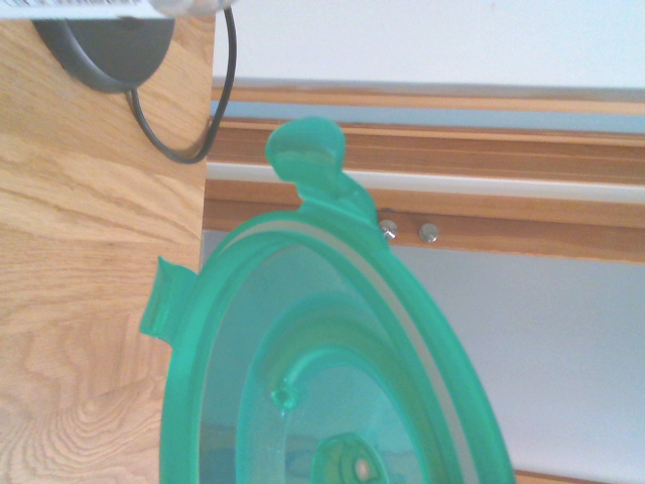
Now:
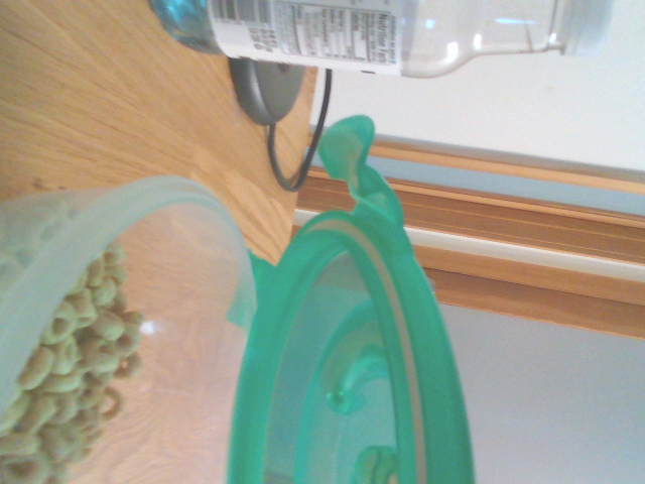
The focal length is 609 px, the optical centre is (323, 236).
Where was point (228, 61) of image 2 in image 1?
[32, 24]
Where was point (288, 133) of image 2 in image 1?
[172, 96]
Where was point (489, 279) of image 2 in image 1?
[493, 218]
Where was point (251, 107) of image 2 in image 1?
[86, 74]
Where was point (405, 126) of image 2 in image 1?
[354, 69]
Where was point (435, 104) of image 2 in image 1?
[377, 41]
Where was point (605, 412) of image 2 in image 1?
[623, 343]
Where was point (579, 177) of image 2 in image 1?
[552, 106]
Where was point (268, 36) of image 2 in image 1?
out of view
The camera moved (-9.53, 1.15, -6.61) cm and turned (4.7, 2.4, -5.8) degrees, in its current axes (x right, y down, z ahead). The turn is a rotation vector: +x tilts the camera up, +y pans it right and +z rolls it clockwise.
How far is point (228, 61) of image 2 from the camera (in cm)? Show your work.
Match in image 1: (32, 24)
Lens distortion: small
Without the rotation = (32, 24) rotated by (-4.7, -2.4, 5.8) degrees = (29, 46)
Disparity in x = 29 - 228 = -199 px
Pixels from centre = 29 - 323 = -294 px
Depth = (focal length * move right - pixels from centre * move ahead) / disparity = (609 * (-9.53) - (-294) * (-6.61)) / (-199) = (-5803.77 - 1943.34) / (-199) = -7747.11 / (-199) = 38.9 cm
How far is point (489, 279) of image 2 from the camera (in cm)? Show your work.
Match in image 1: (493, 218)
Lens distortion: small
Without the rotation = (493, 218) rotated by (-4.7, -2.4, 5.8) degrees = (465, 284)
Disparity in x = 465 - 489 = -24 px
Pixels from centre = 465 - 323 = 142 px
Depth = (focal length * move right - pixels from centre * move ahead) / disparity = (609 * (-9.53) - 142 * (-6.61)) / (-24) = (-5803.77 - (-938.62)) / (-24) = -4865.15 / (-24) = 202.7 cm
